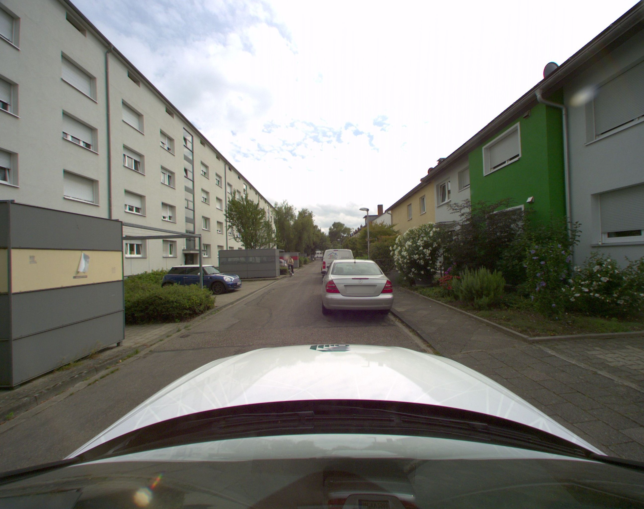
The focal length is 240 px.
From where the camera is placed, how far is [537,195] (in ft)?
23.9

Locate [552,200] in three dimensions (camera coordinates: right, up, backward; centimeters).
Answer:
(644, 147, -687)

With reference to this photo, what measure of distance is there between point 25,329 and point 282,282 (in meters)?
12.8

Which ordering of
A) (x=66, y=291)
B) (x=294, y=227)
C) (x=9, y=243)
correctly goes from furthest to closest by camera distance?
1. (x=294, y=227)
2. (x=66, y=291)
3. (x=9, y=243)

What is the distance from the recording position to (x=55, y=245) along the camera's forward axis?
11.2 feet

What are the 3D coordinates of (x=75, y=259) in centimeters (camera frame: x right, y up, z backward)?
(-382, -10, -367)

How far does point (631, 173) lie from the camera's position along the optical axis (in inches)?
214

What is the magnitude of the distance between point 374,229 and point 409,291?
10317 mm

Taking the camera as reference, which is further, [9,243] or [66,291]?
[66,291]

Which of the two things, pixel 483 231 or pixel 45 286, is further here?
pixel 483 231

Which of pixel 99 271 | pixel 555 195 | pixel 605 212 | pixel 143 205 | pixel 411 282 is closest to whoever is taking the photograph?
pixel 99 271

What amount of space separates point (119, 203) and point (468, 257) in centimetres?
1847

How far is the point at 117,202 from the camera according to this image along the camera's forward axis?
14240mm

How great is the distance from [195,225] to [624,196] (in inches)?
1031

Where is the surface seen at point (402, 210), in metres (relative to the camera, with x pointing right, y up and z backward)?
(6.65, 3.63, -21.00)

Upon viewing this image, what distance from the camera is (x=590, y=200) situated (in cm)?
636

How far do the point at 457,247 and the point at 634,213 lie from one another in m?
3.70

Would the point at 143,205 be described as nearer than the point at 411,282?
No

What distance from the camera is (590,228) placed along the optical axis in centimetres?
635

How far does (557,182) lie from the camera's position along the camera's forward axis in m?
6.89

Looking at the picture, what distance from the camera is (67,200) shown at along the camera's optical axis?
1146cm

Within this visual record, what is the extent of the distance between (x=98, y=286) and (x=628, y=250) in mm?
10895

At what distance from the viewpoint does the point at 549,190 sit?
22.6 ft
